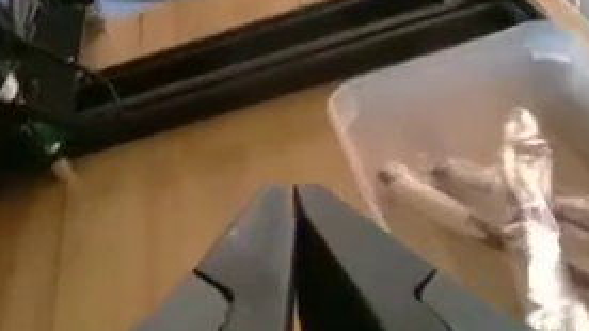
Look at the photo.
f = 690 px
Query: the depth at point 240,116? (in millimeters) Return JSON.
Result: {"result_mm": 463}
Query: Measure the straight-line distance from point 410,3 to point 506,3. (in millimeters) Return JSON.
Result: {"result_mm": 66}
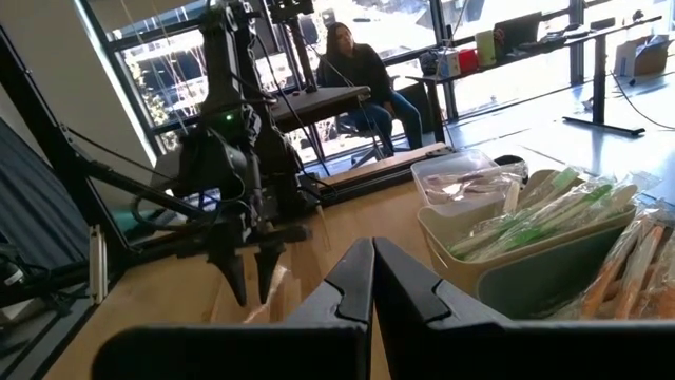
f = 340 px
Query: the depth at point 645,290? (in millimeters) Return JSON.
Result: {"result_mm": 258}
Query: Measure the straight-line distance from point 381,101 to point 536,140. (in millimeters) Return JSON.
Result: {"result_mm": 1334}
